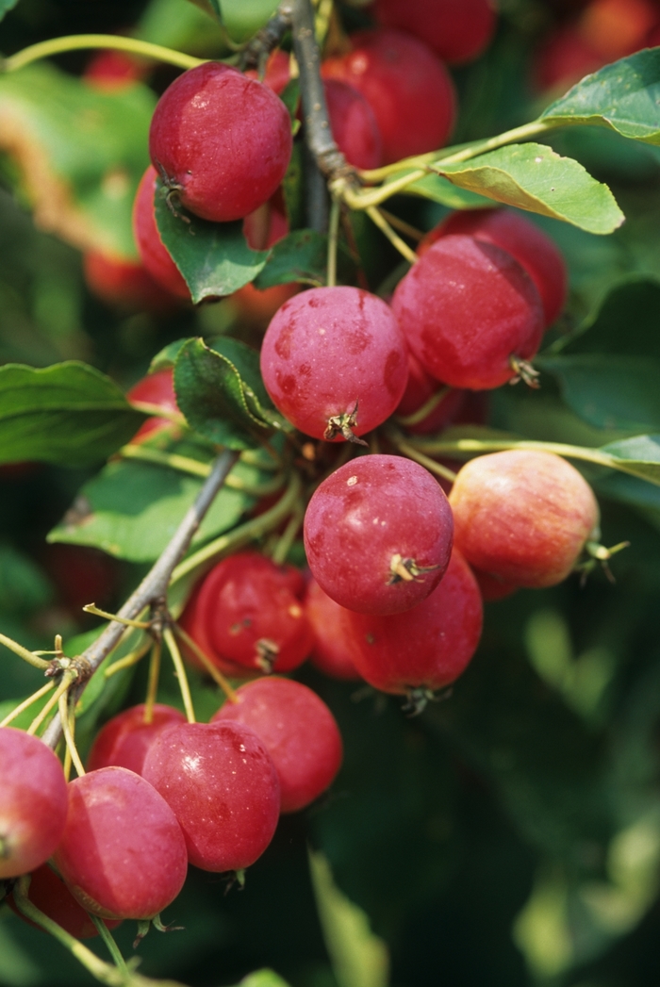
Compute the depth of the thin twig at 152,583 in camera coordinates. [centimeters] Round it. About 26 cm.
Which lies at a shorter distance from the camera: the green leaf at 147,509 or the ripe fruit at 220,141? It's the ripe fruit.
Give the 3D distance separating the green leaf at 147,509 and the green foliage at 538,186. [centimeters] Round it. The distance is about 11 cm.
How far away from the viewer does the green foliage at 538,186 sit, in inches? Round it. Close to 10 in.
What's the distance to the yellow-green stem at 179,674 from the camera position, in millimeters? Its depth is about 262 mm.
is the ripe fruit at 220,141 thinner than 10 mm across No.
